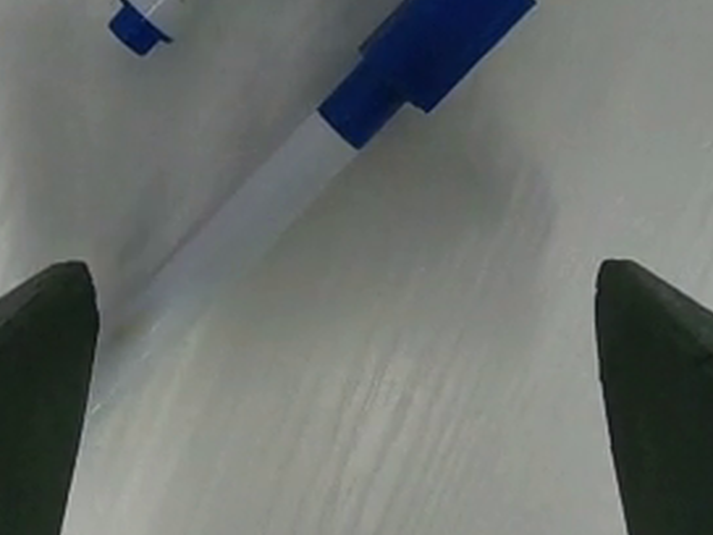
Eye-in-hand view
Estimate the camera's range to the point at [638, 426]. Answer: From where the picture was taken, the point at [638, 426] is about 12.8 cm away.
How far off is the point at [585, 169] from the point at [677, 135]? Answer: The direct distance between the point at [677, 135] and the point at [585, 169] works out to 1.6 cm.
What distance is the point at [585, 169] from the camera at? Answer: The depth of the point at [585, 169] is 16.3 cm.
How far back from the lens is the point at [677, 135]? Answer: The camera is separated from the point at [677, 135] by 16.4 cm.
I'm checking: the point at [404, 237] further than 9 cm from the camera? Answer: yes
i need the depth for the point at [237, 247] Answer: The point at [237, 247] is at a depth of 15.9 cm.
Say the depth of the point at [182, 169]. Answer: The z-distance from the camera to the point at [182, 169] is 15.5 cm.
